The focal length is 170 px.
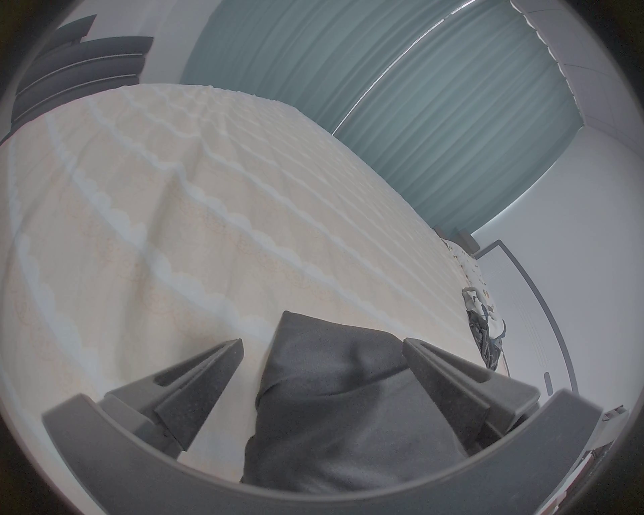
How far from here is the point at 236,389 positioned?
0.261 feet

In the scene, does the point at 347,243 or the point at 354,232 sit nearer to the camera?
the point at 347,243

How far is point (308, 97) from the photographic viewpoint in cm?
105.0

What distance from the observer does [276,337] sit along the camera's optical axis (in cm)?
11.5

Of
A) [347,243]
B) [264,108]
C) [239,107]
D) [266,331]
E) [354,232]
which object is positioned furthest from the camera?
[264,108]

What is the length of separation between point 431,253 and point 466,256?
0.802 meters

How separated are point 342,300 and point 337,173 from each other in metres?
0.375

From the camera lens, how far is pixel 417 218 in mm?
958

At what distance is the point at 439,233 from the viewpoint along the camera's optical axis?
1.546 metres

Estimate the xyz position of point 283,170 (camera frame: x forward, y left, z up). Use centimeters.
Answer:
(26.6, 6.2, 14.4)

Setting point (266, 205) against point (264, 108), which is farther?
point (264, 108)

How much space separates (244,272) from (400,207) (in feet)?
2.789

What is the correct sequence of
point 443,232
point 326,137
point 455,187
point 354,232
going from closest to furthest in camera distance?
point 354,232
point 326,137
point 455,187
point 443,232

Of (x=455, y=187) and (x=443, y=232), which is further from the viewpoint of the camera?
(x=443, y=232)

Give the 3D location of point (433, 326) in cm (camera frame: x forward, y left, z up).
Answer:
(28.7, -21.8, -13.4)

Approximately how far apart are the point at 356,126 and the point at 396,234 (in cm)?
119.8

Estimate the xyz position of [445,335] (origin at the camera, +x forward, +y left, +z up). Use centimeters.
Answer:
(30.2, -26.3, -16.5)

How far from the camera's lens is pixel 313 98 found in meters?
1.054

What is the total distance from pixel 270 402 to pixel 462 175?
1888 millimetres

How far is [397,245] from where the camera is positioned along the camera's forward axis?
40.1cm

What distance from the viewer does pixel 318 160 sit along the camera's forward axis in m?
0.414

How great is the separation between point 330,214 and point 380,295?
14.4cm

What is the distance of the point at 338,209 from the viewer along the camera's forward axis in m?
0.301
